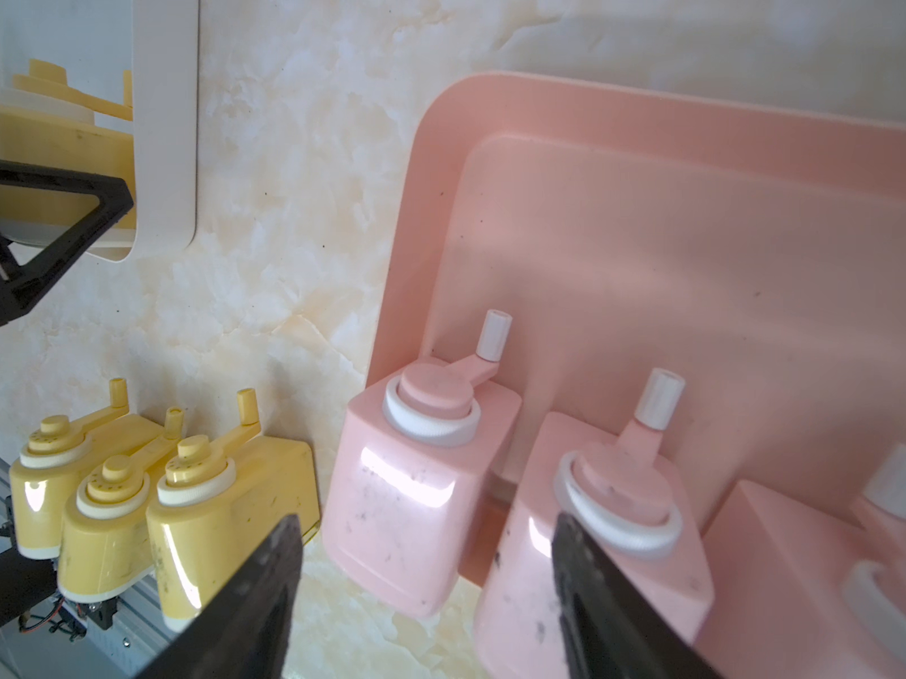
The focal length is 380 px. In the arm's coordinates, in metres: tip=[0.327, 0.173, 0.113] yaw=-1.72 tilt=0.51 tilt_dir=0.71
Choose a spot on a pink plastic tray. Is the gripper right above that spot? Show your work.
Pink plastic tray: at (719, 147)
Where the gripper would land: (459, 491)
Offset right in the picture ~ 0.071 m
Offset up in the picture ~ 0.101 m
Picture right, in the arm's axes = (cos(yaw), sin(yaw)) = (cos(-1.72), sin(-1.72)) = (-0.149, -0.989)
Picture up, in the arm's axes = (-sin(yaw), cos(yaw)) = (0.989, -0.149)
Move = offset right * picture right + offset up * picture up = 0.071 * (-0.149, -0.989) + 0.101 * (0.989, -0.149) = (0.089, -0.085) m
New position = tip + move = (0.327, 0.173) + (0.089, -0.085) = (0.416, 0.088) m
Distance to move = sqrt(0.089**2 + (-0.085)**2) = 0.123 m
Lined up (within 0.02 m)? 0.123 >= 0.02, so no
